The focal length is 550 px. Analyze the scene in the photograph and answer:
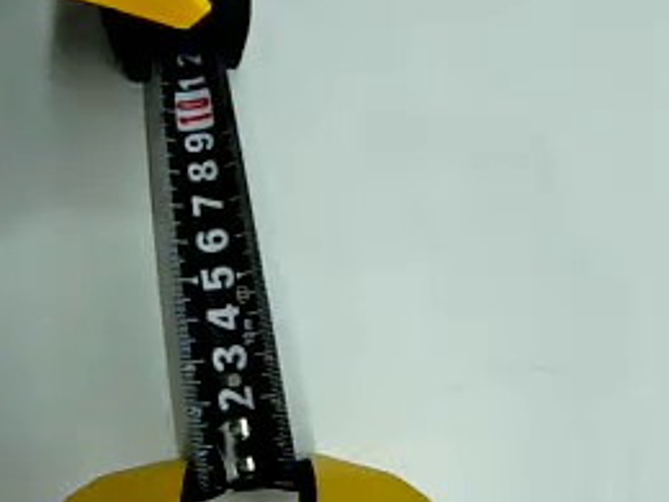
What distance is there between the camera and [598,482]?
143mm

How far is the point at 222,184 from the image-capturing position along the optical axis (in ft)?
0.435

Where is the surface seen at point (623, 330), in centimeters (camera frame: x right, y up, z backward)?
(9.3, -2.7, -15.7)

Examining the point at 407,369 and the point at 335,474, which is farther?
the point at 407,369

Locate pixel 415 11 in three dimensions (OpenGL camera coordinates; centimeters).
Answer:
(3.1, 8.5, -18.2)

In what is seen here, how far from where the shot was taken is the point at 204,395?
4.54 inches

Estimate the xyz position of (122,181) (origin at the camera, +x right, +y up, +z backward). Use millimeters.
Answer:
(-62, 20, -151)

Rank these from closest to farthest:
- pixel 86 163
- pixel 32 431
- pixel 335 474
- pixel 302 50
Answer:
1. pixel 335 474
2. pixel 32 431
3. pixel 86 163
4. pixel 302 50

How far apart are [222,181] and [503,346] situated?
9.1 cm

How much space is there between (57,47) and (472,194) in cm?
14.7

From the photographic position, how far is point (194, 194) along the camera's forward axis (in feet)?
0.428

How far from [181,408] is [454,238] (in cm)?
9.0

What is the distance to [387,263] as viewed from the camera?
0.503 ft

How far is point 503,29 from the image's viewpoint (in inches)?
7.26

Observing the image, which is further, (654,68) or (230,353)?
(654,68)

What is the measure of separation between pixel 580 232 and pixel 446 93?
2.49 inches

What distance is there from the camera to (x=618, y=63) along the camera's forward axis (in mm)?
189

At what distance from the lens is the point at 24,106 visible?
15.4 cm

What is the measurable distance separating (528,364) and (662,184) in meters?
0.088

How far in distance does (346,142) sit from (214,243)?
5.8 centimetres

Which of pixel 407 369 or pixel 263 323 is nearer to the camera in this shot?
pixel 263 323

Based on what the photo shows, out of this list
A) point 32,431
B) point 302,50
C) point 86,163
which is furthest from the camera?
point 302,50

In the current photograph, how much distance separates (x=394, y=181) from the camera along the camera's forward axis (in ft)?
0.529
